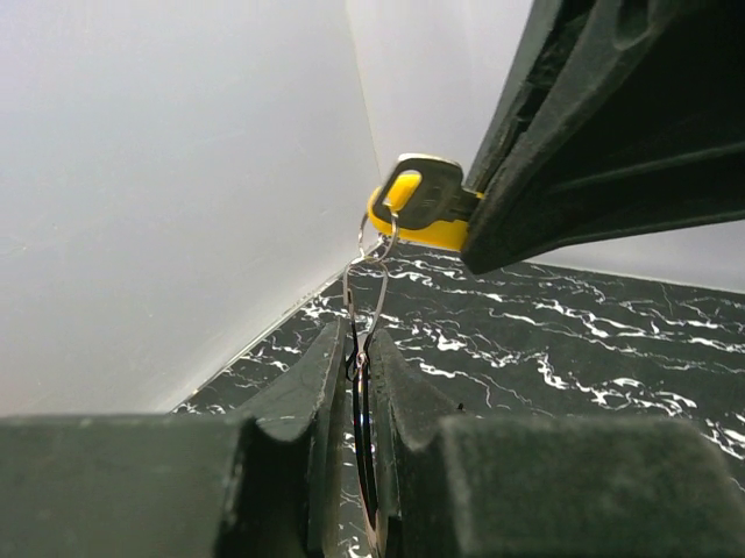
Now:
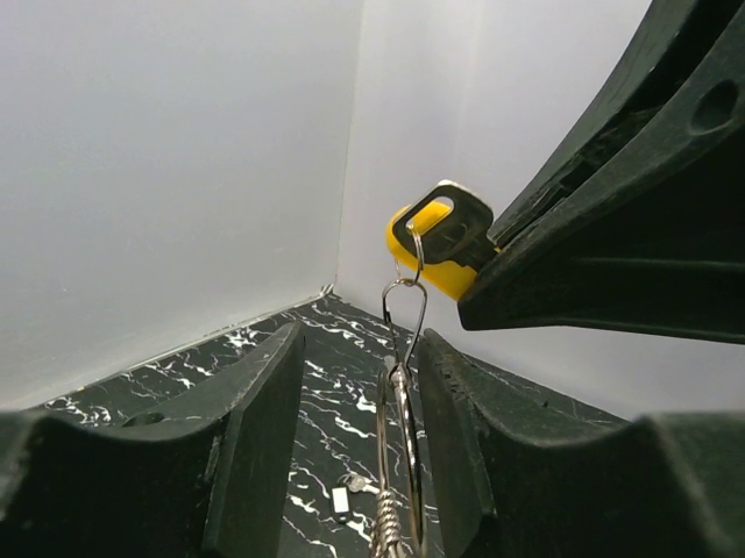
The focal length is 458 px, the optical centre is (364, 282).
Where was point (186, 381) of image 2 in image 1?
[279, 363]
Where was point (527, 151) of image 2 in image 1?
hidden
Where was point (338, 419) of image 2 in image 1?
[423, 365]
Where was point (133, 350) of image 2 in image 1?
[226, 347]
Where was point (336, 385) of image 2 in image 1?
[414, 331]
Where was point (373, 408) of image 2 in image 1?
[454, 346]
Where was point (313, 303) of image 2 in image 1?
[374, 253]
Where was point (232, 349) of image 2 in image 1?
[310, 321]
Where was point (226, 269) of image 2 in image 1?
[282, 248]
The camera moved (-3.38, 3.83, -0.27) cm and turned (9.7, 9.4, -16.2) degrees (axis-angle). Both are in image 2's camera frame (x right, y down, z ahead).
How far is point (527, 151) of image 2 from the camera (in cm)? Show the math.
Same point in image 1: hidden, so can't triangulate
Estimated depth ≈ 68.4 cm
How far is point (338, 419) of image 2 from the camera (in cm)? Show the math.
Same point in image 1: (423, 365)
Lens distortion: small
With the camera's turn undone = (423, 365) rotated by (-9.7, -9.4, 16.2) degrees = (311, 450)
Parallax in y = 450 - 419 = 31 px
Pixels from centre = 450 - 282 = 168 px
Depth = (focal length · move down - pixels from centre · move ahead) / parallax = (458 · 3.83 - 168 · (-0.27)) / 31 = (1754.14 - (-45.36)) / 31 = 1799.5 / 31 = 58.0 cm
